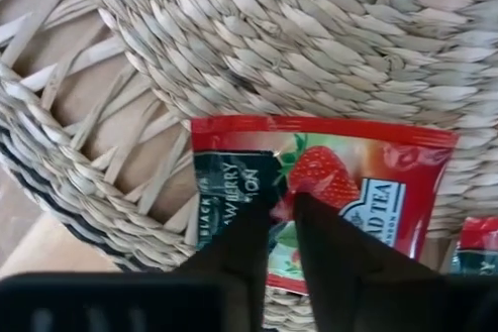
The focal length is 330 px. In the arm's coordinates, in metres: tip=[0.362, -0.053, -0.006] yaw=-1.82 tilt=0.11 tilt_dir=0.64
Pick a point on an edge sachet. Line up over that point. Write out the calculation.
Edge sachet: at (354, 187)
Where the gripper would land: (284, 211)
Offset right in the picture ~ 0.021 m
Offset up in the picture ~ 0.012 m
Picture right, in the arm's axes = (cos(yaw), sin(yaw)) = (cos(-1.82), sin(-1.82)) = (-0.247, -0.969)
Picture up, in the arm's axes = (-sin(yaw), cos(yaw)) = (0.969, -0.247)
Move = offset right * picture right + offset up * picture up = 0.021 * (-0.247, -0.969) + 0.012 * (0.969, -0.247) = (0.006, -0.023) m
Goal = tip + move = (0.362, -0.053) + (0.006, -0.023) = (0.368, -0.076) m
Distance to move = sqrt(0.006**2 + (-0.023)**2) = 0.024 m
Lined up before the move (within 0.02 m)? 0.024 >= 0.02, so no
